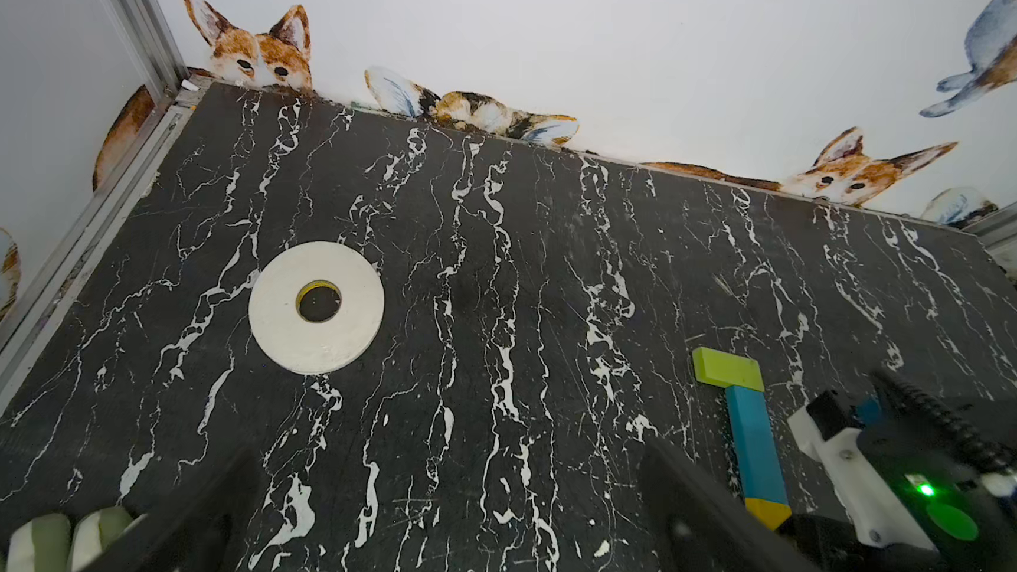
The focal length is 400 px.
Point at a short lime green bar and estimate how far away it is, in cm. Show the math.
Location: (727, 366)
Opposite edges: (693, 362), (762, 379)
Size in pixels = sqrt((762 - 693)^2 + (379 - 362)^2) = 71 px
Physical size: about 6.7 cm
Depth = focal length * physical size / size in pixels = 400 * 6.7 / 71 = 37.7 cm
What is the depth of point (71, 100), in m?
0.409
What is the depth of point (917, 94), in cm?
44.9
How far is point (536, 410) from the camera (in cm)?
35.8
